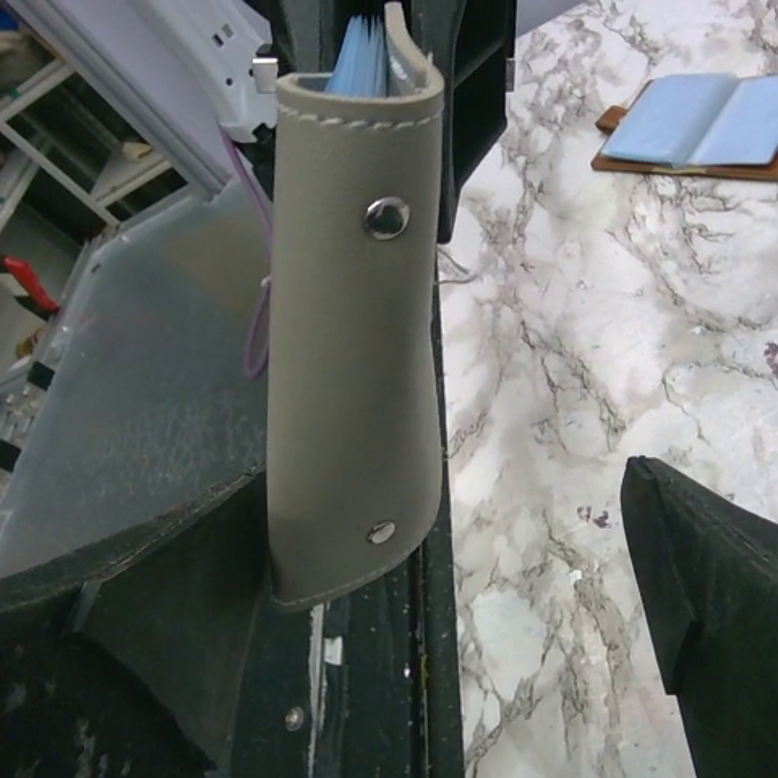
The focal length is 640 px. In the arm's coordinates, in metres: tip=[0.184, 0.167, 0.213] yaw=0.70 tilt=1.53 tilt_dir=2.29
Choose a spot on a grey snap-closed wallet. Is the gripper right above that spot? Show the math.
Grey snap-closed wallet: at (352, 396)
Where the gripper would land: (655, 675)
Offset right in the picture ~ 0.007 m, ignoring height (the point only appears left of the landing spot because of the viewpoint)
Offset up in the picture ~ -0.013 m, ignoring height (the point only appears above the landing spot because of the viewpoint)
Picture right, in the arm's axes = (cos(yaw), sin(yaw)) = (cos(0.70), sin(0.70)) = (0.765, 0.644)
Picture up, in the arm's axes = (-sin(yaw), cos(yaw)) = (-0.644, 0.765)
Move = offset right * picture right + offset up * picture up = 0.007 * (0.765, 0.644) + (-0.013) * (-0.644, 0.765) = (0.014, -0.005) m
New position = tip + move = (0.184, 0.167) + (0.014, -0.005) = (0.198, 0.162) m
Distance to move = sqrt(0.014**2 + (-0.005)**2) = 0.015 m
Lined up (within 0.02 m)? 0.015 < 0.02, so yes
